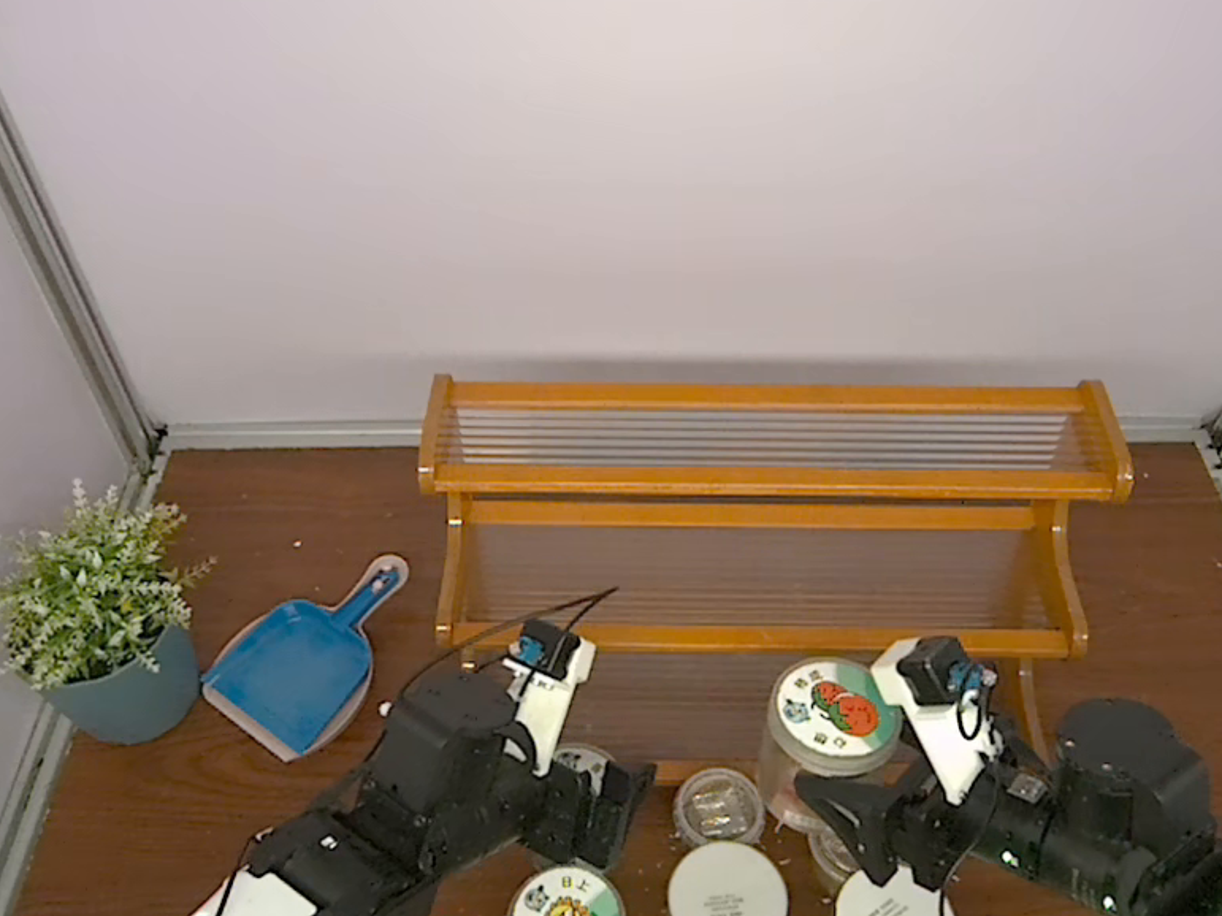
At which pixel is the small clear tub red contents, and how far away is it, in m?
(715, 804), 0.893 m
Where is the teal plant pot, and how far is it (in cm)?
(141, 701), 91.5 cm
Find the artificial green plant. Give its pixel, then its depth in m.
(89, 591), 0.890 m
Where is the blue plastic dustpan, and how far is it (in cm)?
(294, 674), 104.8 cm
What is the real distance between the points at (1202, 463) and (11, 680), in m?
1.157
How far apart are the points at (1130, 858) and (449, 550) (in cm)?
54.3
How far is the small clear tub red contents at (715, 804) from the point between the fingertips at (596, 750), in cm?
12.6
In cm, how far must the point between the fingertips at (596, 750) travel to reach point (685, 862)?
10.3
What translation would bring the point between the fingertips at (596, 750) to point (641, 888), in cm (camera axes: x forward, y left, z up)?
0.1, -3.2, -9.9
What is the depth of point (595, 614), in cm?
68.9
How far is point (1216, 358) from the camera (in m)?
1.190
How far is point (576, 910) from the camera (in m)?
0.811
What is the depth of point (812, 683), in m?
0.747
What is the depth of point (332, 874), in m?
0.595
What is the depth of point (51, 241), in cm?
106.3
